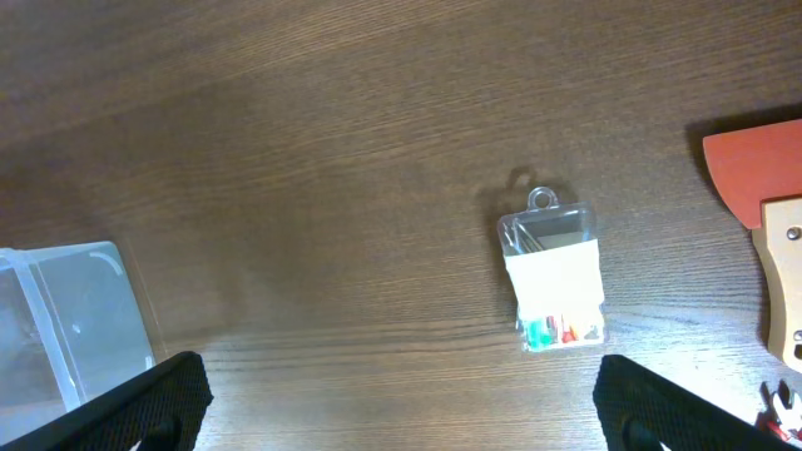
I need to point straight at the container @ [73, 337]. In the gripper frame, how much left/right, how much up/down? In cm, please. Move the gripper 27.3 cm left and 15.6 cm down.
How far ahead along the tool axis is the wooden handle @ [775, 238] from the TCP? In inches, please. 7.2 in in the pointing direction.
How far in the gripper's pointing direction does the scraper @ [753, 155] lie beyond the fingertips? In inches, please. 8.1 in along the approach axis.
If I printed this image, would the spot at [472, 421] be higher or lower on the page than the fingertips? In the image, the spot at [472, 421] appears lower than the fingertips.
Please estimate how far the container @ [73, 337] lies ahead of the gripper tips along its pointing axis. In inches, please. The container @ [73, 337]: 7.6 in.
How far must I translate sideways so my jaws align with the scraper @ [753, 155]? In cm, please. Approximately 24.7 cm right.
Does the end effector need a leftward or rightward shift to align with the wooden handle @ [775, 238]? It's right for the wooden handle @ [775, 238].
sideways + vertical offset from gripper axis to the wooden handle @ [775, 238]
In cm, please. You'd move 26.5 cm right and 5.6 cm down.
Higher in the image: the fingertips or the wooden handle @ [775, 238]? The wooden handle @ [775, 238] is higher in the image.
